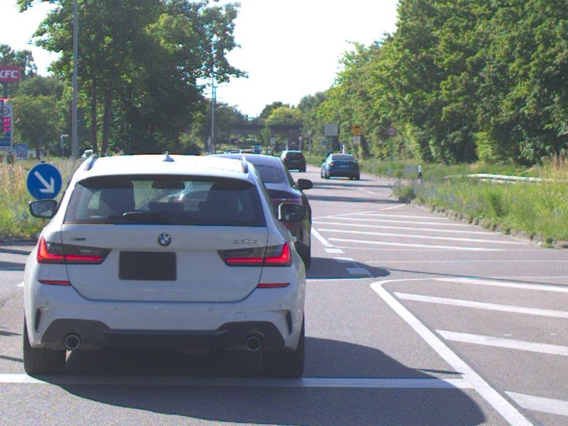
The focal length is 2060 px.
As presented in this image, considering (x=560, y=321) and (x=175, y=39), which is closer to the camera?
(x=560, y=321)

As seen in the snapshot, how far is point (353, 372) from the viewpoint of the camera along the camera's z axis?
14031mm

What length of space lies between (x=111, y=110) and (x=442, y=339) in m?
60.8

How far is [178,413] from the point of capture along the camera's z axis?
11.8 meters

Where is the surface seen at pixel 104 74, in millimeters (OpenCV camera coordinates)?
(-6646, -5102, 76279)

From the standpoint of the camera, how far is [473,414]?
11973 millimetres

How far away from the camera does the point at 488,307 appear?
20.1 metres

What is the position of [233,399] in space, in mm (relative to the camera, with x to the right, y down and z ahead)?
(-304, 1115, 12430)

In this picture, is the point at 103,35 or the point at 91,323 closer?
the point at 91,323

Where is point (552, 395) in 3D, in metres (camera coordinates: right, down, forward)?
(1.68, 1.13, 12.98)

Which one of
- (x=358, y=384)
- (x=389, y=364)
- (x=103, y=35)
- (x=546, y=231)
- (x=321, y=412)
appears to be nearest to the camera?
(x=321, y=412)

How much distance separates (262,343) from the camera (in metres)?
12.2

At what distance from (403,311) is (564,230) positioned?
17.4 m

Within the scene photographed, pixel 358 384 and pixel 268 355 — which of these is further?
pixel 358 384

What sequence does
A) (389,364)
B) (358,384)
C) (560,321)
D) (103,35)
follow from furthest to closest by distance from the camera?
(103,35)
(560,321)
(389,364)
(358,384)

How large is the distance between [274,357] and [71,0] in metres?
64.8

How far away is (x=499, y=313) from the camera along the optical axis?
19285 mm

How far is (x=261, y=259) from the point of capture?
1232 cm

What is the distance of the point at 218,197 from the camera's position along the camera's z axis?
40.7 ft

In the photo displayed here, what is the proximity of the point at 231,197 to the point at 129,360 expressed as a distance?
1263 millimetres

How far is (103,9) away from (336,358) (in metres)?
62.6

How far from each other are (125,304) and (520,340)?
5.24 metres

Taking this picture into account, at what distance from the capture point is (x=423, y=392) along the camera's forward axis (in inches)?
503
